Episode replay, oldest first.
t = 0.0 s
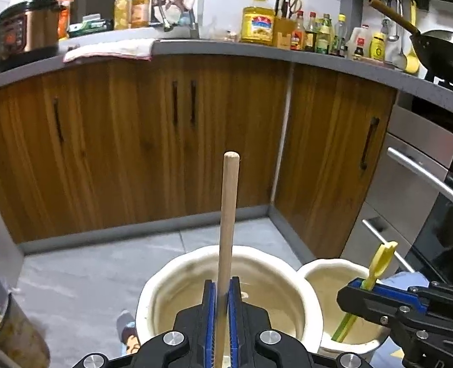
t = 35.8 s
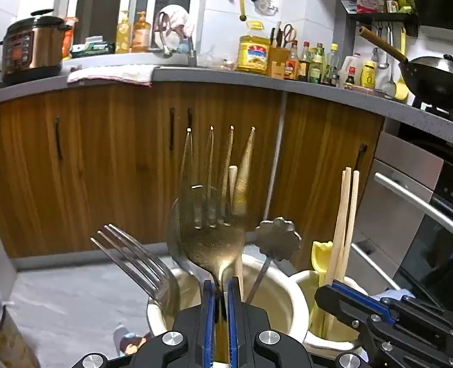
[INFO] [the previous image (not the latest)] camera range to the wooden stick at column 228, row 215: 113 mm
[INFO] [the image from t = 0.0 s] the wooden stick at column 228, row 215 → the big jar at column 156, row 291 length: 50 mm
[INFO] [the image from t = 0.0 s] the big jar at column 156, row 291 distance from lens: 112 mm
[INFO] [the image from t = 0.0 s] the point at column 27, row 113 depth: 657 mm
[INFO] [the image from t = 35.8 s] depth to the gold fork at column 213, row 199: 139 mm
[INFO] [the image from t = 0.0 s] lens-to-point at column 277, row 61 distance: 883 mm
